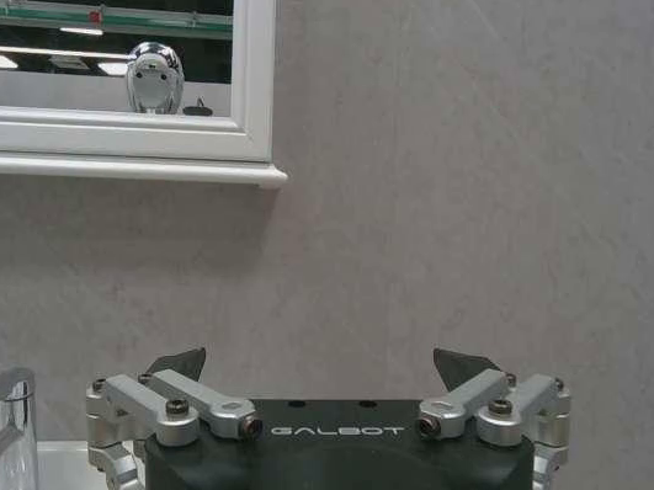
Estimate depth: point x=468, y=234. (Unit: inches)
27.5 in
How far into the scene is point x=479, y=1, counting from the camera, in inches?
26.3 in
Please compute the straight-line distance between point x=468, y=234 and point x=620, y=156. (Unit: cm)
25.2 cm
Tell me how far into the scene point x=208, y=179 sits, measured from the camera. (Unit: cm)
55.3 cm
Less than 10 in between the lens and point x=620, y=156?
No
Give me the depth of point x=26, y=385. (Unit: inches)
21.6 in
